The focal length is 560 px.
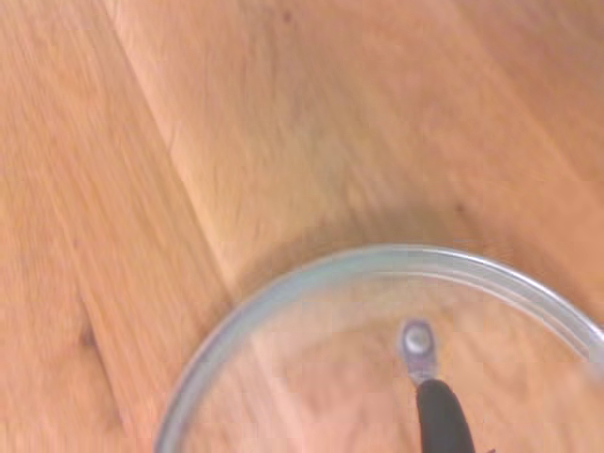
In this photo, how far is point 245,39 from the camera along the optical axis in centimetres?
26.6

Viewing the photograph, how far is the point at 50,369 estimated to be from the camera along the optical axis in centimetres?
20.6

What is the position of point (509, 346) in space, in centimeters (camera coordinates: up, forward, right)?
(-4.4, 21.3, 7.4)

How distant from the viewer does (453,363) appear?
0.211 meters

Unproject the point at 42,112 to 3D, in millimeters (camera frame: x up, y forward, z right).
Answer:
(51, 248, -116)

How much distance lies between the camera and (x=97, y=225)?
0.228 metres

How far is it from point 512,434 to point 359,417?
0.179 ft

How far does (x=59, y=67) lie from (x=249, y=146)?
0.095 m

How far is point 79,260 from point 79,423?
2.39 inches

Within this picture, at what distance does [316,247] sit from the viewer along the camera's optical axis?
0.744ft

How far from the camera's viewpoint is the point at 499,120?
25.3 centimetres

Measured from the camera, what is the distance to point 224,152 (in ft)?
0.796

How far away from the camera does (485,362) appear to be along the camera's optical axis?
0.211 m

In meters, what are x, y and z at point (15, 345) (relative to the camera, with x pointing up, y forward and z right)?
(-0.042, 0.209, -0.108)

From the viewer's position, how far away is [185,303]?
217 mm

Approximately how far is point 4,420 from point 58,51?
161mm

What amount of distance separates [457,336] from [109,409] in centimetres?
12.9

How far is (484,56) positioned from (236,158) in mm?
126
